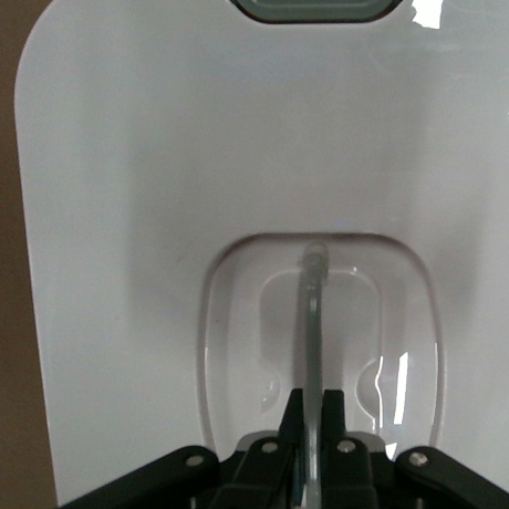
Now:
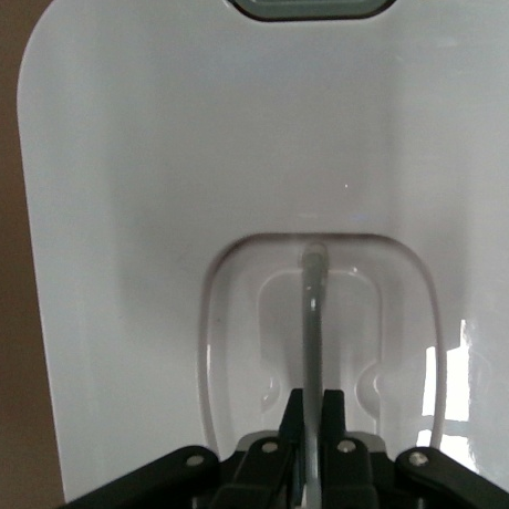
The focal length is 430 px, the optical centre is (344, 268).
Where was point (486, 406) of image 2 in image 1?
[482, 398]
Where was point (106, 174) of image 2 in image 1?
[158, 135]
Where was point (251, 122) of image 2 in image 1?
[305, 106]
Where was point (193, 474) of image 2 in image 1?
on the gripper
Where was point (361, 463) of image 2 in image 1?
on the gripper
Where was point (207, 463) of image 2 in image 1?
on the gripper
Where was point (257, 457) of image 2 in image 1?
on the gripper
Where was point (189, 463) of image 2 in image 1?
on the gripper
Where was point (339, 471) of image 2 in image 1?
on the gripper
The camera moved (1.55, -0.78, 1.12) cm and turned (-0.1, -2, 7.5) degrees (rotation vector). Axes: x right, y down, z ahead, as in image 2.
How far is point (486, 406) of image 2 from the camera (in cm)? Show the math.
In image 1: (482, 398)
Lens distortion: small
With the camera's turn undone = (482, 398) rotated by (0.1, 2, -7.5) degrees = (515, 378)
Shift in x = 515 − 486 = 29 px
Pixels from centre = 515 − 344 = 171 px
Depth = (focal length × move right − pixels from centre × move ahead) ÷ shift = (430 × 1.55 − 171 × 1.12) ÷ 29 = (666.5 − 191.52) ÷ 29 = 474.98 ÷ 29 = 16.4 cm
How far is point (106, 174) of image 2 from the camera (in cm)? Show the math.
In image 1: (158, 135)
Lens distortion: small
With the camera's turn undone = (158, 135) rotated by (0.1, 2, -7.5) degrees = (160, 160)
Shift in x = 160 − 106 = 54 px
Pixels from centre = 160 − 344 = -184 px
Depth = (focal length × move right − pixels from centre × move ahead) ÷ shift = (430 × 1.55 − (-184) × 1.12) ÷ 54 = (666.5 − (-206.08)) ÷ 54 = 872.58 ÷ 54 = 16.2 cm
